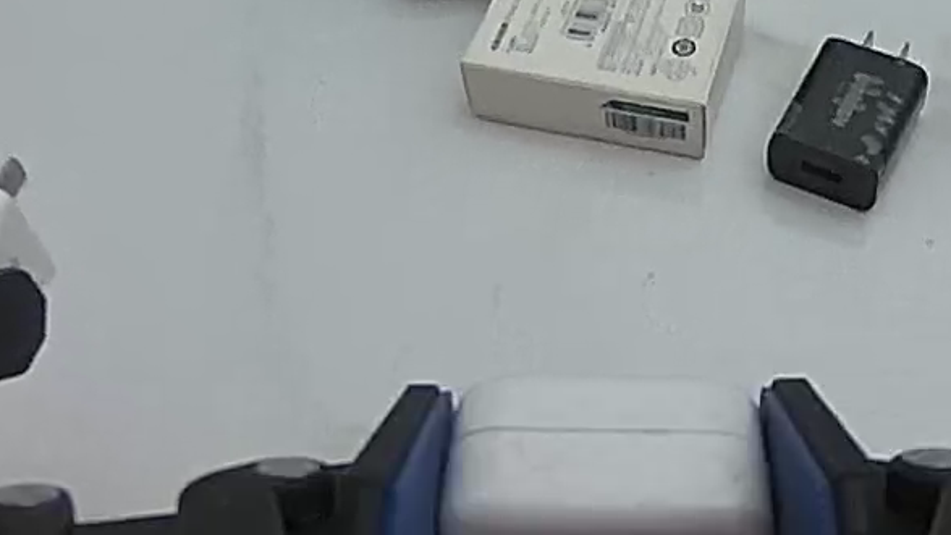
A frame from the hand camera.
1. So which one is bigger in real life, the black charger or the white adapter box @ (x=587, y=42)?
the white adapter box
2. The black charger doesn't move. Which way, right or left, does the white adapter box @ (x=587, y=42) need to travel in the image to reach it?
right
